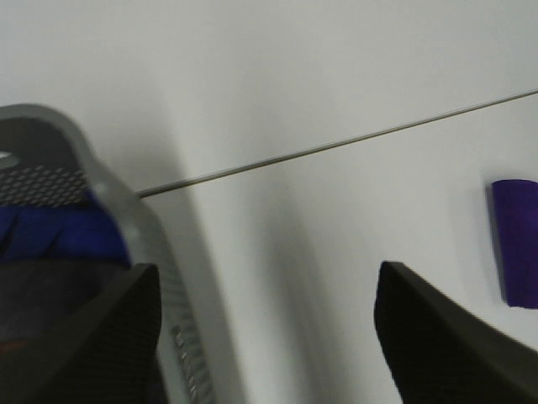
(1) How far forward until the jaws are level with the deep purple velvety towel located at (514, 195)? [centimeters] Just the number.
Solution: 26.6
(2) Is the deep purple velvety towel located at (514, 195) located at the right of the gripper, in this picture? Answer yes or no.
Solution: yes
